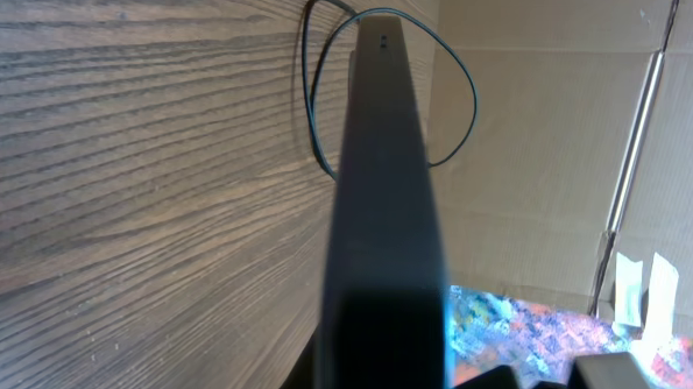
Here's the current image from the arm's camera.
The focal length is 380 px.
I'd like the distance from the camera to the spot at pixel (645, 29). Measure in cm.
72.4 cm

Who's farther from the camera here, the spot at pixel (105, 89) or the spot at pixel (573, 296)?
the spot at pixel (573, 296)

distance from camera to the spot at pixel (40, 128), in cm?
15.8 cm

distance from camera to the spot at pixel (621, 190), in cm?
80.7 cm

